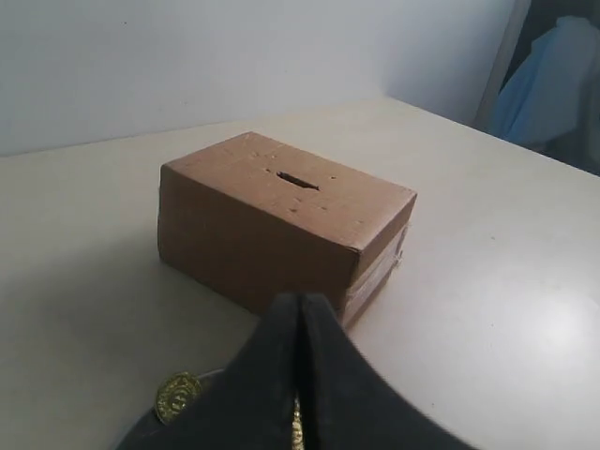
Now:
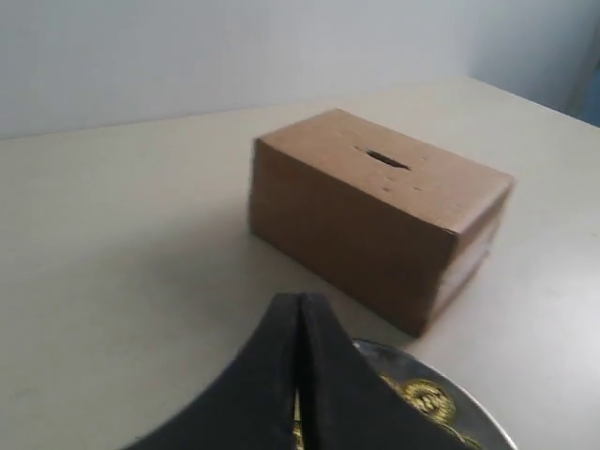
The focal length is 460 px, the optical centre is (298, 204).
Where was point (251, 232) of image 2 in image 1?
[162, 262]
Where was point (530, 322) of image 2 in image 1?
[438, 329]
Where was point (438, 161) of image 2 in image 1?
[345, 180]
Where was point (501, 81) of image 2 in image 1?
[414, 98]
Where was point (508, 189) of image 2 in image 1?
[411, 203]
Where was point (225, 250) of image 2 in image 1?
[136, 282]
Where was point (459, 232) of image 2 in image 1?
[362, 249]
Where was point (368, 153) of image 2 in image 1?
[279, 175]
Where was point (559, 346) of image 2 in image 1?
[465, 350]
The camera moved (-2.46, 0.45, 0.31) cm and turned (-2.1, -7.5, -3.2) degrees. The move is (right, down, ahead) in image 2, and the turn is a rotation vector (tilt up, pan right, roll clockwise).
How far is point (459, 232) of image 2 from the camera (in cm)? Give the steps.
Same point in image 1: (362, 249)
Lens distortion: small
Corrected for the turn = (362, 249) rotated by (2.1, 7.5, 3.2) degrees = (422, 238)
Parallax in x = 422 - 459 = -37 px
Pixels from centre = 422 - 298 = 124 px
Depth = (focal length * move right - pixels from centre * move ahead) / parallax = (460 * (-2.46) - 124 * 0.31) / (-37) = (-1131.6 - 38.44) / (-37) = -1170.04 / (-37) = 31.6 cm
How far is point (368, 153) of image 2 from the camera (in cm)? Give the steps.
Same point in image 1: (279, 175)
Lens distortion: small
Corrected for the turn = (279, 175) rotated by (2.1, 7.5, 3.2) degrees = (341, 159)
Parallax in x = 341 - 368 = -27 px
Pixels from centre = 341 - 298 = 43 px
Depth = (focal length * move right - pixels from centre * move ahead) / parallax = (460 * (-2.46) - 43 * 0.31) / (-27) = (-1131.6 - 13.33) / (-27) = -1144.93 / (-27) = 42.4 cm
